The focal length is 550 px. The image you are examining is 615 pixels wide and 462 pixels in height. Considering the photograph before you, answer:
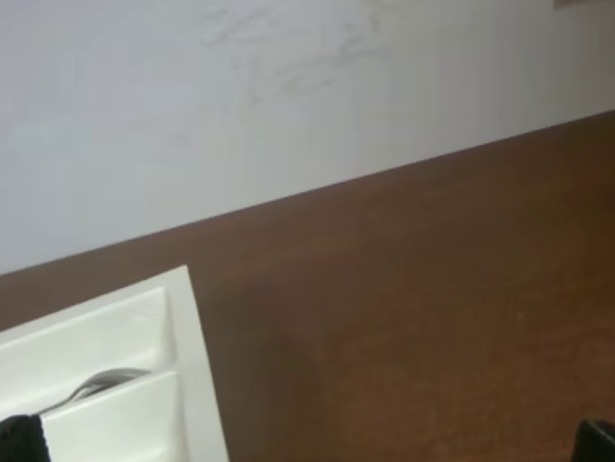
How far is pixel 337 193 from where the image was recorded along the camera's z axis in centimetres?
58.5

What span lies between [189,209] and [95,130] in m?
0.130

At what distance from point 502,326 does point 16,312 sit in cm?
44.2

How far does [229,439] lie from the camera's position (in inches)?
12.77

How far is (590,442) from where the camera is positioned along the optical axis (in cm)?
8.8

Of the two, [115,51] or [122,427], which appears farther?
[115,51]

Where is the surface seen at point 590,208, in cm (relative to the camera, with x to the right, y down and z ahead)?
(23.2, -1.9, 44.9)

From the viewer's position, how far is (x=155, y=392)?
328 millimetres

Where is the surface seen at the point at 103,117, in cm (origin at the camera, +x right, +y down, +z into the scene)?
(-21.3, -11.9, 57.2)

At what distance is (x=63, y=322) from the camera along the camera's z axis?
0.403 metres

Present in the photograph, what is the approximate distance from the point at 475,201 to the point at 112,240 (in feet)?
1.339

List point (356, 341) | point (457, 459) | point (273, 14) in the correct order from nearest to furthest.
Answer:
1. point (457, 459)
2. point (356, 341)
3. point (273, 14)

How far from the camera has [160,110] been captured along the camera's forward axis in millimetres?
572

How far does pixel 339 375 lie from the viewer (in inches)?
13.79

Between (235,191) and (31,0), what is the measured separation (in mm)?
270

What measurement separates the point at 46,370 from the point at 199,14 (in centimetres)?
35.1

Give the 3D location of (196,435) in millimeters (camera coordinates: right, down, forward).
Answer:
(-57, 105, 277)

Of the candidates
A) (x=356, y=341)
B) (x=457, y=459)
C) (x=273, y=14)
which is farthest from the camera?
(x=273, y=14)

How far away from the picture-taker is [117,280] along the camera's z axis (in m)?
0.533

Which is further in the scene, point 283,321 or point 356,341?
point 283,321

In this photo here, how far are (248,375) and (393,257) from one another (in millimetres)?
159

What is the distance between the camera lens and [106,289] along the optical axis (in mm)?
520

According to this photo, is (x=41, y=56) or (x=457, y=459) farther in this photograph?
(x=41, y=56)
